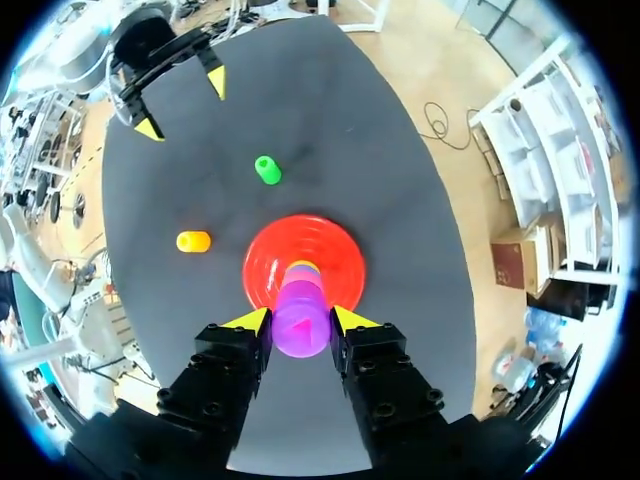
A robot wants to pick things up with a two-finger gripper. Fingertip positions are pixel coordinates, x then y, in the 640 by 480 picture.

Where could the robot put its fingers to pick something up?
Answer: [[196, 225], [197, 258]]

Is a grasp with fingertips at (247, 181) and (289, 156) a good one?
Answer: Yes

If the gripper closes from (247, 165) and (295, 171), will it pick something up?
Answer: Yes

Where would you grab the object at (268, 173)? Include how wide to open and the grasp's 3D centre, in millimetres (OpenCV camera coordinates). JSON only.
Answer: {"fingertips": [[257, 183], [283, 162]], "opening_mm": 46, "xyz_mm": [-53, -84, 281]}

